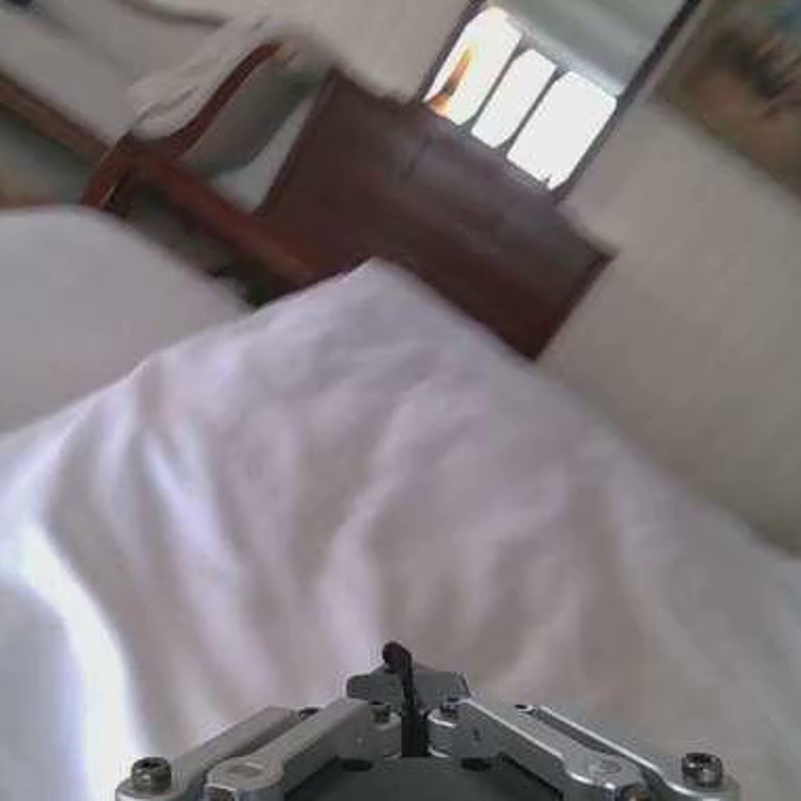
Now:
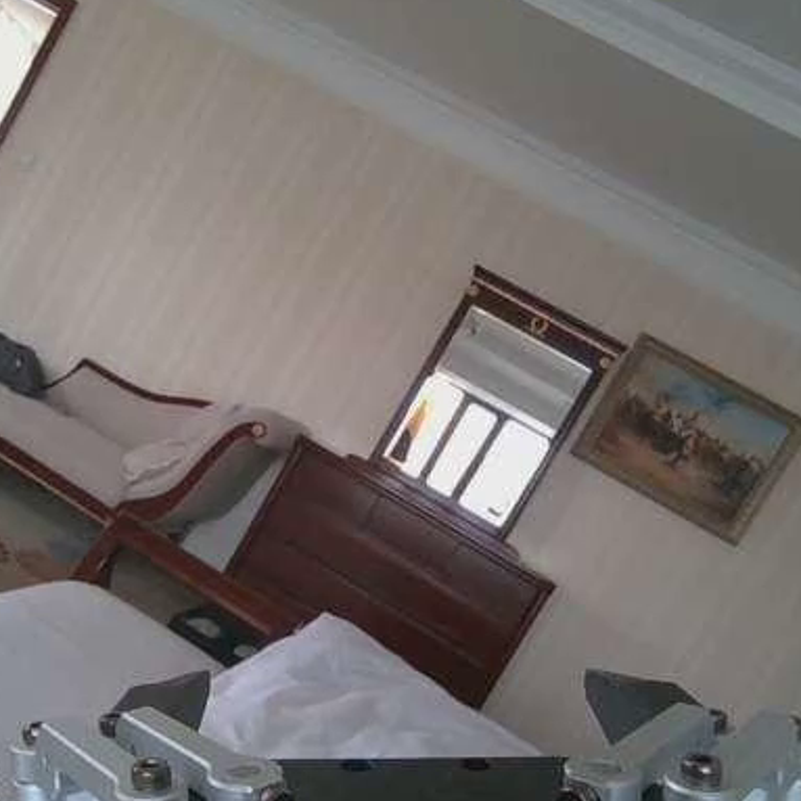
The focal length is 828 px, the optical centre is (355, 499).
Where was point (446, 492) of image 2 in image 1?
[494, 147]
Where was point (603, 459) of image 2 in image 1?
[685, 108]
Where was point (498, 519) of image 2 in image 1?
[551, 181]
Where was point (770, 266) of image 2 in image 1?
out of view
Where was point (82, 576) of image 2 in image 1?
[88, 204]
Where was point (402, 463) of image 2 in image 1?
[445, 112]
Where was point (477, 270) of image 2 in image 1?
out of view
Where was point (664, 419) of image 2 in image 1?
[771, 54]
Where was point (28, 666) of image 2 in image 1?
[30, 295]
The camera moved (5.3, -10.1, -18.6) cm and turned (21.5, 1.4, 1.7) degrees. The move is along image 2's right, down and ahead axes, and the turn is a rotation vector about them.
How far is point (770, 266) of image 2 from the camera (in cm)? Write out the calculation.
Same point in image 1: out of view, so can't triangulate
Depth ≈ 342.4 cm
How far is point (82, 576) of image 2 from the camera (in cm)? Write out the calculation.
Same point in image 1: (88, 204)
Lens distortion: small
With the camera's turn undone = (88, 204) rotated by (-21.5, -1.4, -1.7) degrees = (77, 533)
Shift in y = 533 - 576 = -43 px
Pixels from centre = 533 - 499 = 34 px
Depth = (focal length * move down - pixels from centre * move ahead) / shift = (828 * (-10.1) - 34 * (-18.6)) / (-43) = (-8362.8 - (-632.4)) / (-43) = -7730.4 / (-43) = 179.8 cm
